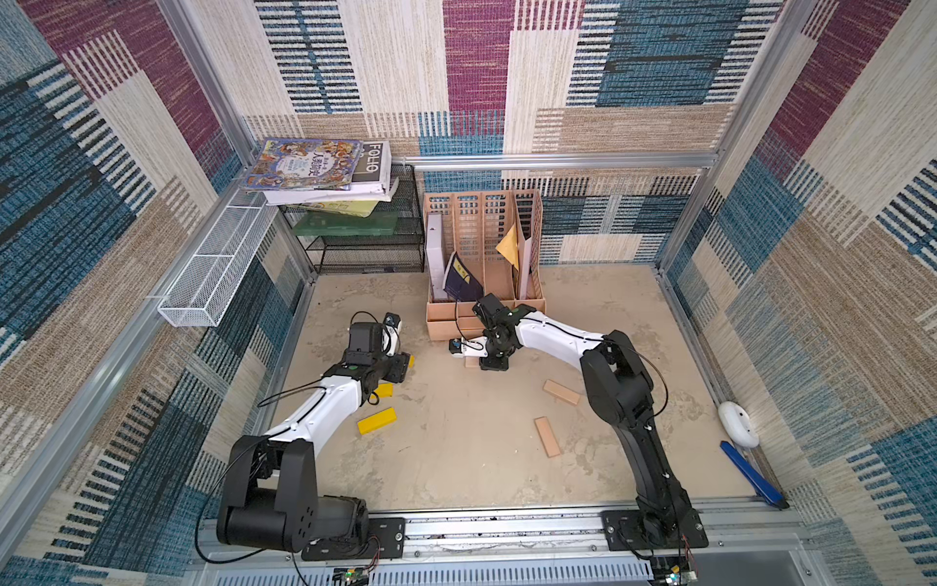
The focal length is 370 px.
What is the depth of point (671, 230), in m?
1.164
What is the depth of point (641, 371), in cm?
60.0
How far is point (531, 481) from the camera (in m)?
0.822
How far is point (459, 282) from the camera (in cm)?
107.1
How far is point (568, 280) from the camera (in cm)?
120.4
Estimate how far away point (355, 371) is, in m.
0.648
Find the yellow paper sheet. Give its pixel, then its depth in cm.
(509, 245), 92.3 cm
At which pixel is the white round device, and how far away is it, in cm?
(735, 419), 85.6 cm
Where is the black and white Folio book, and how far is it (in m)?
(373, 180), 0.817 m
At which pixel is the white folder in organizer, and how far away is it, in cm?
(435, 241), 100.2 cm
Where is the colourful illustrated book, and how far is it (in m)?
(289, 168), 0.819 m
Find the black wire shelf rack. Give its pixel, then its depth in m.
(381, 238), 1.181 m
